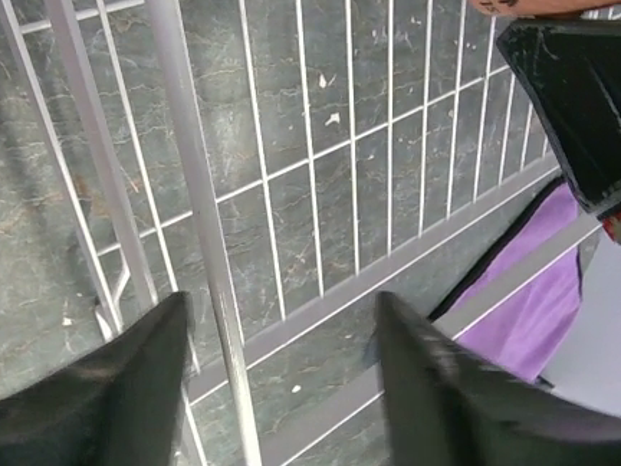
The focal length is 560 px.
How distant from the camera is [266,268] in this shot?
33.9cm

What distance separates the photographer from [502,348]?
61.1 cm

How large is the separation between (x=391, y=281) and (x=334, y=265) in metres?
0.073

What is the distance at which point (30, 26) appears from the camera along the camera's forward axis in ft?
0.646

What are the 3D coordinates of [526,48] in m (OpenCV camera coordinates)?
(0.082, -0.070, 0.214)

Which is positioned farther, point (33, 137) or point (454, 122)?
point (454, 122)

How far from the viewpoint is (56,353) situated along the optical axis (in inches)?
10.60

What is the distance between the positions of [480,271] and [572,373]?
407 millimetres

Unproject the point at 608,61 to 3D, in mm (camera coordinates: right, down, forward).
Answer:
(100, -58, 190)

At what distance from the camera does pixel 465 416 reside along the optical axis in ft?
0.251

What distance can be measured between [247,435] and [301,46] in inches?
7.87

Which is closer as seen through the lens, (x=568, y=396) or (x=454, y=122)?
(x=454, y=122)

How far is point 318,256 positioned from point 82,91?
0.827 feet

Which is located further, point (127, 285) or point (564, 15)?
point (127, 285)

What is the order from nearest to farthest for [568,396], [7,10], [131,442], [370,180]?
[131,442]
[7,10]
[370,180]
[568,396]

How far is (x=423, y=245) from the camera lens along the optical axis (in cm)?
34.0

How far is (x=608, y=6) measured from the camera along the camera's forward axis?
7.39 inches

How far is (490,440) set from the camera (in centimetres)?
6.7

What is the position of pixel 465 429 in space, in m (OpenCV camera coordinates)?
(0.021, 0.026, 0.076)

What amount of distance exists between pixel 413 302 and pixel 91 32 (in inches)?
13.18

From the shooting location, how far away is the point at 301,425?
24.6cm

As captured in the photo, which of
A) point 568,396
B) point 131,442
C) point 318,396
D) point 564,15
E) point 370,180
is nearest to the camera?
point 131,442

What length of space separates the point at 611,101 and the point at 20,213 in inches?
9.01
